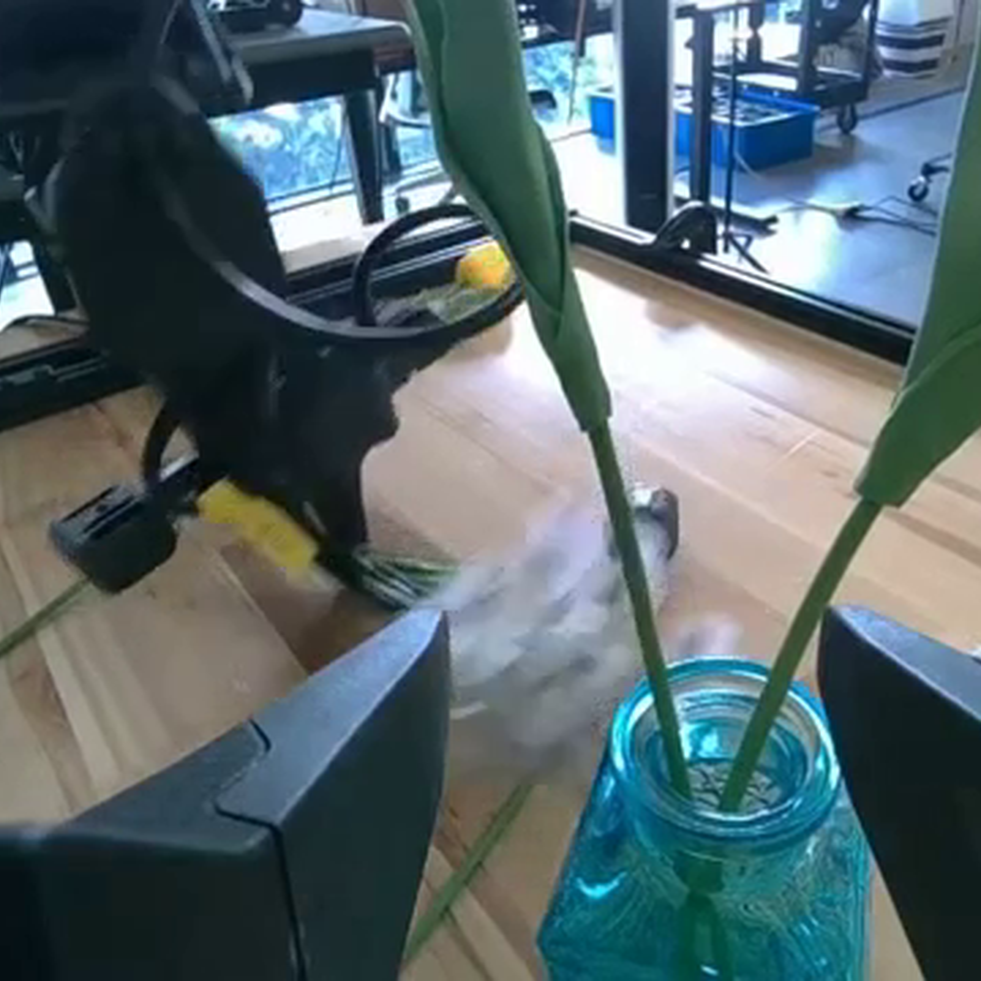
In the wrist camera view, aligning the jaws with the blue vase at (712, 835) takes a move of 17 mm right and 60 mm down.
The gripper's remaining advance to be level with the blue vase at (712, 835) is 35 mm.
